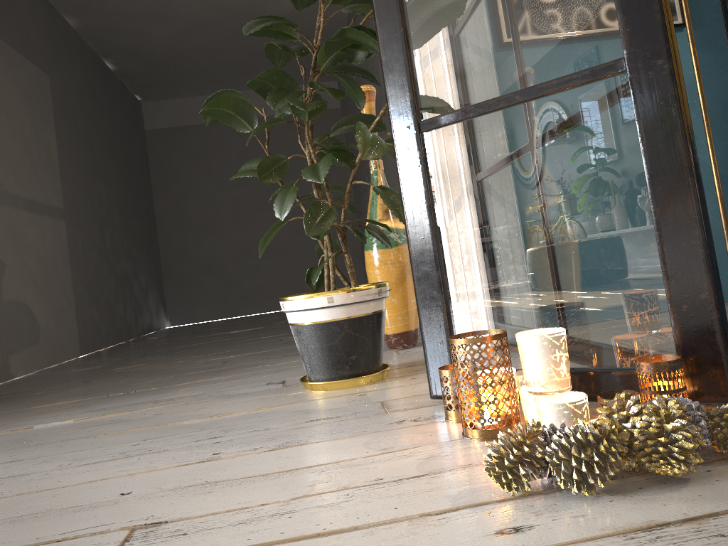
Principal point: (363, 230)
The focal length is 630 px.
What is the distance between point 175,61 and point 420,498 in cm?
697

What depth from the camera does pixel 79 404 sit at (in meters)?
2.36

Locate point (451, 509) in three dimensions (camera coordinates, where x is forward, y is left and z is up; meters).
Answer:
(0.85, -0.12, -0.38)

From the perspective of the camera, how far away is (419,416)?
4.61 feet

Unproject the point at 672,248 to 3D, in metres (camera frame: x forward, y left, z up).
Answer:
(1.16, -0.57, -0.03)

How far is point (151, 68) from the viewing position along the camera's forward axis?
722 centimetres

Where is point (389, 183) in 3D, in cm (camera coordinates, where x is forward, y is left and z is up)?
(531, -21, 39)

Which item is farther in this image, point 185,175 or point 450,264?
point 185,175

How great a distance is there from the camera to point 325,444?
1279 mm

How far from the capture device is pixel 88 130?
5935 millimetres

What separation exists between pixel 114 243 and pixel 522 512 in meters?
6.11

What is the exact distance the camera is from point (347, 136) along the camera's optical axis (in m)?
8.28

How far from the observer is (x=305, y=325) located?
1897mm

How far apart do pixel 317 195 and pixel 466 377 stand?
966mm

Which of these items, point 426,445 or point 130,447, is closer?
point 426,445

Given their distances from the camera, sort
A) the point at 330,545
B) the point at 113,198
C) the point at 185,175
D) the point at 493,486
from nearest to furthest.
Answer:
the point at 330,545
the point at 493,486
the point at 113,198
the point at 185,175

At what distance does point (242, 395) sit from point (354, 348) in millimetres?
426

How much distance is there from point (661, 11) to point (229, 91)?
150 centimetres

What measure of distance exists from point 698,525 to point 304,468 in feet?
2.16

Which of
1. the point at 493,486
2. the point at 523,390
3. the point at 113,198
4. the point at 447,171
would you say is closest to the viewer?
the point at 493,486

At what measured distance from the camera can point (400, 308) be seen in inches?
101

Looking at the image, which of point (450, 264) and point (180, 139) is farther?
point (180, 139)

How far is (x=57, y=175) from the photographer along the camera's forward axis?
16.3 feet
